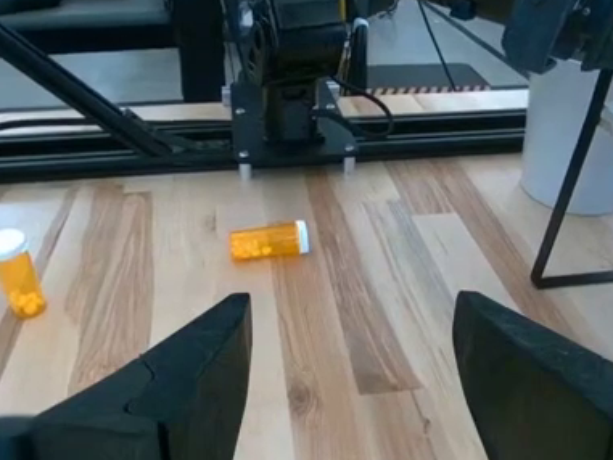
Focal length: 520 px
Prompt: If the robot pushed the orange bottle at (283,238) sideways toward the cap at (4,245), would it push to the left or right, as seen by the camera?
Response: Left

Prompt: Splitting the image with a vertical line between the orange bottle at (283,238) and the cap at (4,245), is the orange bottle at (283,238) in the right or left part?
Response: Right

